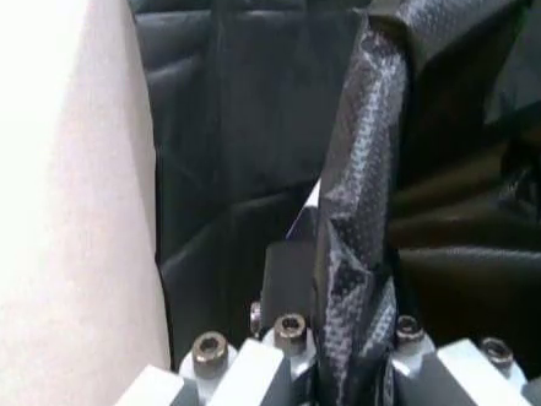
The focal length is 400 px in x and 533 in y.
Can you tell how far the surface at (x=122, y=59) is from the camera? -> About 297 millimetres.
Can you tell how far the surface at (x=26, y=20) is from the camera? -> About 263 millimetres.
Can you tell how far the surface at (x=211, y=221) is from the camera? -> About 299 millimetres.
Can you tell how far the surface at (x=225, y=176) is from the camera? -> About 311 millimetres.
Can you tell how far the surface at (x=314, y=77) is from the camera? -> About 354 millimetres.
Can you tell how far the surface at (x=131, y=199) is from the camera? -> About 316 millimetres.
